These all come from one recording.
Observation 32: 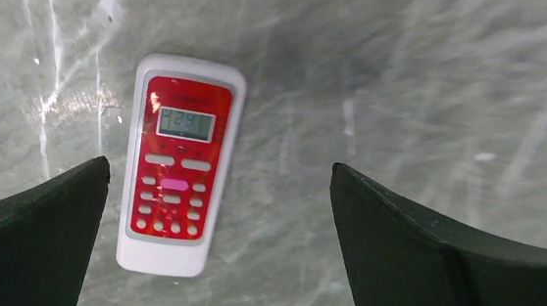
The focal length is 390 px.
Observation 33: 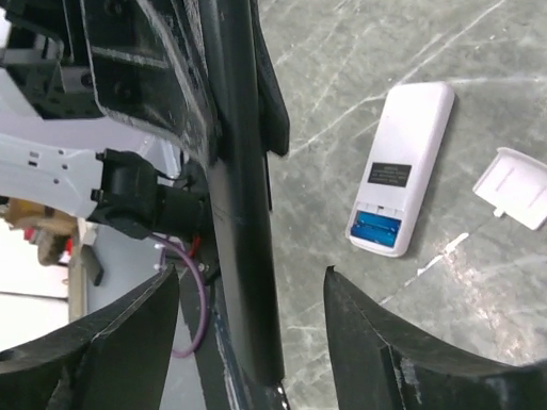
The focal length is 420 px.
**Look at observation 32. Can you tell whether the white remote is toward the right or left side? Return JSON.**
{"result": "left"}

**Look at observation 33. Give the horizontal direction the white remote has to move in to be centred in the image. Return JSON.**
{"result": "left"}

